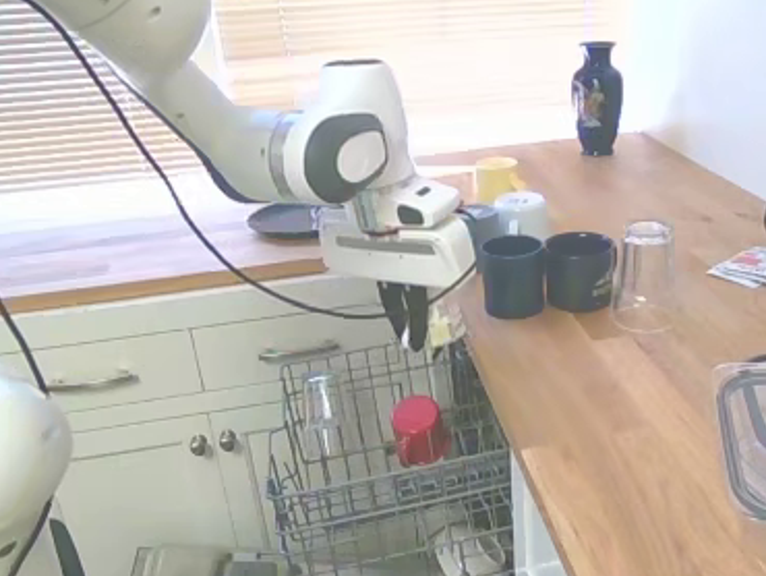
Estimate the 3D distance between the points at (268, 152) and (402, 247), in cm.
19.6
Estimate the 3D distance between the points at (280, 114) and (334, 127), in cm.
7.0
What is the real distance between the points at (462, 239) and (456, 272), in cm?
3.7
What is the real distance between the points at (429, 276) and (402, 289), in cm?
5.5
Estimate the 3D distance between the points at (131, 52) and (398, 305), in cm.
44.1
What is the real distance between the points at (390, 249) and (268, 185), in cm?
17.1
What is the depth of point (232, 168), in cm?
82.2
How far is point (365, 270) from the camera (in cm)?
96.0
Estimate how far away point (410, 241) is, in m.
0.907
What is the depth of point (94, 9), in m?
0.583
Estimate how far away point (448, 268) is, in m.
0.892
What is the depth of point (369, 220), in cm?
88.8
